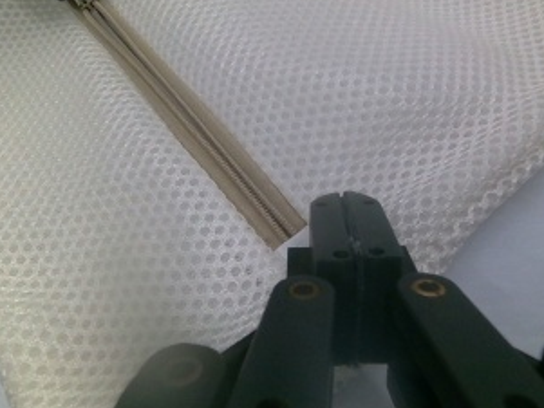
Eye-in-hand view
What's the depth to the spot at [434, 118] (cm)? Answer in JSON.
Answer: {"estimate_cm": 10}
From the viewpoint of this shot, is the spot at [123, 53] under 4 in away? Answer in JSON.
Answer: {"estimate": false}
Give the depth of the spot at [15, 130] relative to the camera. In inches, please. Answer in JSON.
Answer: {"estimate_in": 5}
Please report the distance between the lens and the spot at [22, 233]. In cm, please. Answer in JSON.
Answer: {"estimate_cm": 11}
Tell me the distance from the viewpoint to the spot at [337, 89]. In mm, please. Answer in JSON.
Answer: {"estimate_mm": 112}
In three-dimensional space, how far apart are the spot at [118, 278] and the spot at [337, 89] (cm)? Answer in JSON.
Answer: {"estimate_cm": 8}
